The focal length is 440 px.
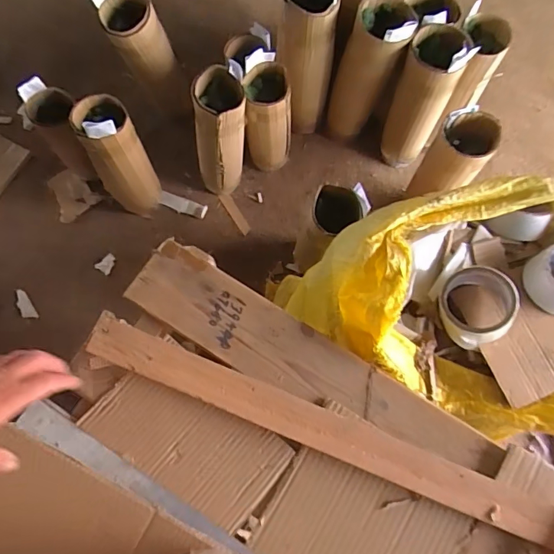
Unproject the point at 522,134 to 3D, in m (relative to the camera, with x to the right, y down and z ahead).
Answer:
(0.784, -0.454, 1.421)

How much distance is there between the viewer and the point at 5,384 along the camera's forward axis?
16.74 inches

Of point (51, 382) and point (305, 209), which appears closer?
point (51, 382)

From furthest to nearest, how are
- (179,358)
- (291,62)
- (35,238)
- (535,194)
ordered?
1. (35,238)
2. (291,62)
3. (535,194)
4. (179,358)

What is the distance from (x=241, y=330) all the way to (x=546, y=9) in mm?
1695

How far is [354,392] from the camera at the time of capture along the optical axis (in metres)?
0.526

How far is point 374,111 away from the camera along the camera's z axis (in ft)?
4.095

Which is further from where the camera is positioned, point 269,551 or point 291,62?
point 291,62

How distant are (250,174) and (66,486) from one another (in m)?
1.059

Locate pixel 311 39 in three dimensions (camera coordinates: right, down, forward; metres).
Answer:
(0.079, -0.545, 1.023)

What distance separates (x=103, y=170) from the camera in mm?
1138

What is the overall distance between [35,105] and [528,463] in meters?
1.291

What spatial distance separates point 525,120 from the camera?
4.686 feet

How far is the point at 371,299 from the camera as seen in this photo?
53.3cm

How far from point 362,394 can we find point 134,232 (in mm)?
1004

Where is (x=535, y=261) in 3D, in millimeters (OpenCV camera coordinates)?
(343, -21, 589)

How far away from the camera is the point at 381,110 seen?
124.5cm

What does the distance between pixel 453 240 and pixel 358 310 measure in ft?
0.610

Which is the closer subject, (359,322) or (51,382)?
(51,382)

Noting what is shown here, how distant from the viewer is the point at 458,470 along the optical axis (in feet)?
1.595

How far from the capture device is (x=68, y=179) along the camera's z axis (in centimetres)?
134.7

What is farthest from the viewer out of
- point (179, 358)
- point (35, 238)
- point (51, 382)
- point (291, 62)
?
point (35, 238)

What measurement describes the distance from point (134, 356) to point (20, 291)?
929 millimetres
